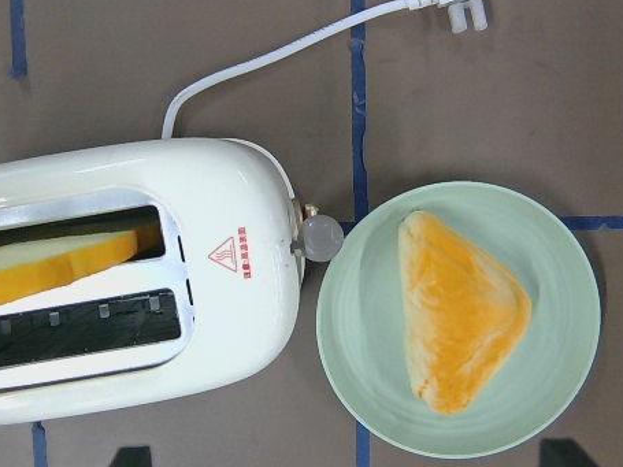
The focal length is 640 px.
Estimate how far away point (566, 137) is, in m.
0.45
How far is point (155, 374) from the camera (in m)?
0.31
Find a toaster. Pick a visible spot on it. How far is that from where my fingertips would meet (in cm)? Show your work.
Where the fingertips would meet: at (341, 455), depth ≈ 16.0 cm
Toaster: at (186, 318), depth ≈ 31.3 cm
Forward = object depth - fingertip depth = 31.3 - 16.0 = 15.3 cm
Right of the fingertips ≈ -6.5 cm
Down from the fingertips ≈ -1.2 cm
Distance = √(forward² + right² + down²) = √(15.3² + (-6.5)² + (-1.2)²) = 16.7 cm
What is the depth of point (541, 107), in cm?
45.0
